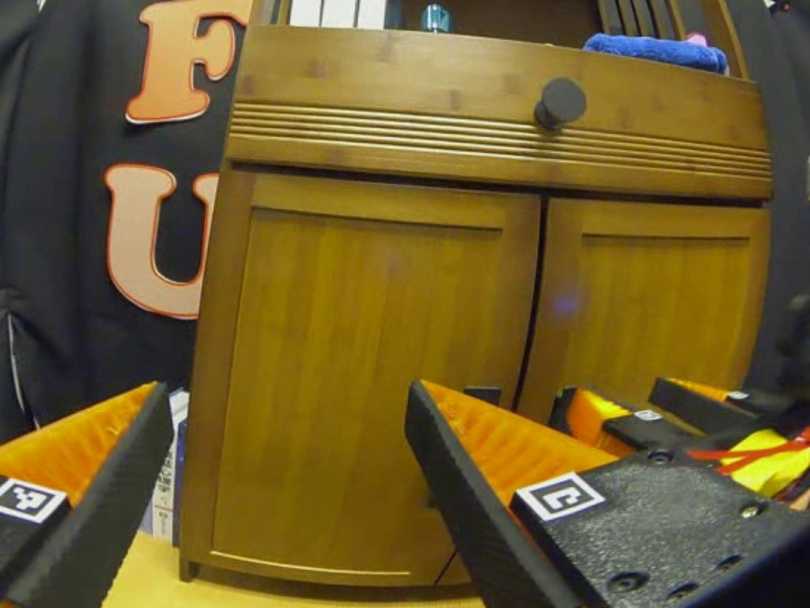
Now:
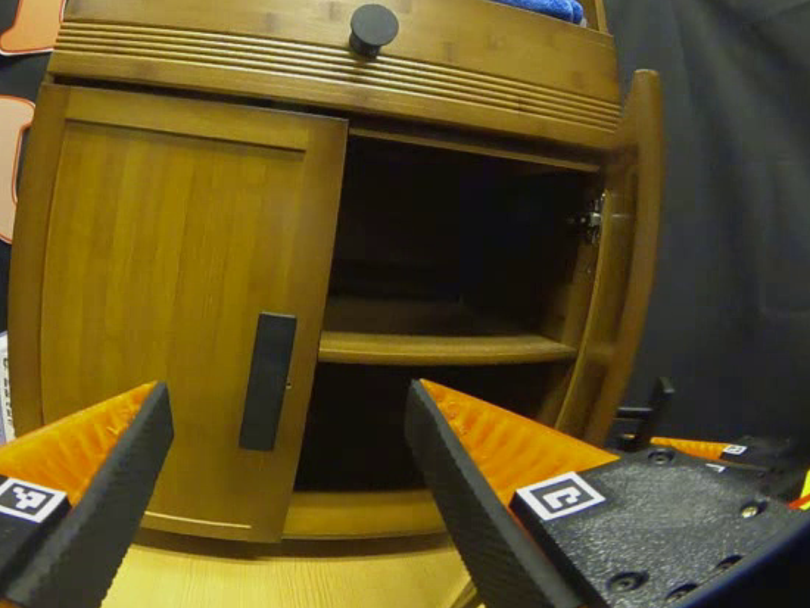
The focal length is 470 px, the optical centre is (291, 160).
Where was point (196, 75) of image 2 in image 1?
[387, 159]
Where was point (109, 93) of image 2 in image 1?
[295, 179]
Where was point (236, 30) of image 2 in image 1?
[420, 109]
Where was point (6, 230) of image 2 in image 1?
[149, 299]
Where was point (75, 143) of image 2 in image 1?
[264, 231]
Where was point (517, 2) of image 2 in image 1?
[670, 57]
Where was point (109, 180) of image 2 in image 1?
[303, 267]
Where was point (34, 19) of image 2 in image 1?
[164, 86]
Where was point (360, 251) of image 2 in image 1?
hidden
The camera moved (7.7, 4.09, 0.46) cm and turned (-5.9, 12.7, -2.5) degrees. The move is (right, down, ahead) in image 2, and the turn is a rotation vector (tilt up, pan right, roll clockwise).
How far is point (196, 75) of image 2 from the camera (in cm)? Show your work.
In image 1: (387, 159)
Lens distortion: too large to triangulate
Depth by eye: about 38.8 cm
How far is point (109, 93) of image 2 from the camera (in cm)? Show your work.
In image 1: (295, 179)
Lens distortion: too large to triangulate
Depth by eye: about 38.5 cm
